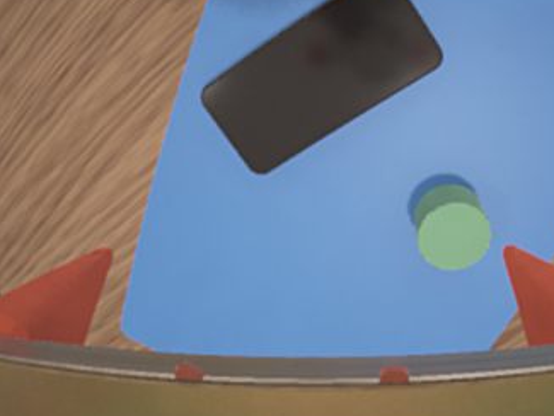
### What is the depth value of the phone at (323, 72)?
approx. 30.8 centimeters

### Can you tell how far pixel (283, 258) is from the camera?
approx. 37.8 centimeters

### What's the distance from my viewpoint to the cylinder at (452, 227)?
approx. 30.7 centimeters

### What depth would a depth sensor at the camera report for pixel (505, 24)?
approx. 27.8 centimeters

